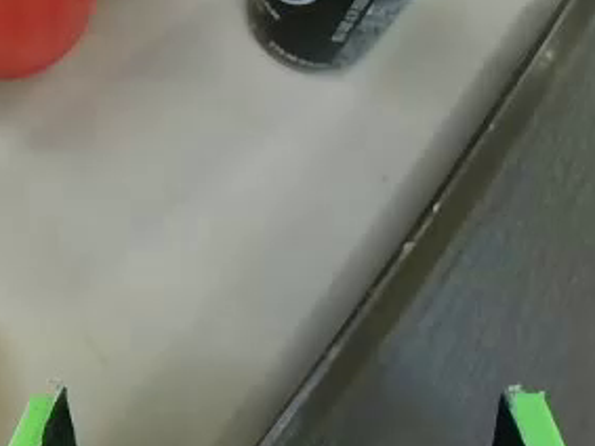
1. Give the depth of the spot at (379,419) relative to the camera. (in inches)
about 10 in
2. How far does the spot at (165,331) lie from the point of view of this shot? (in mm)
about 246 mm
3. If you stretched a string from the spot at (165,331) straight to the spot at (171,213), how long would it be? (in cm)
about 4 cm
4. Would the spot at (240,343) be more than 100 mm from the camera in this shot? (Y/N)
Y
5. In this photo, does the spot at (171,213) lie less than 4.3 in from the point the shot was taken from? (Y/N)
N
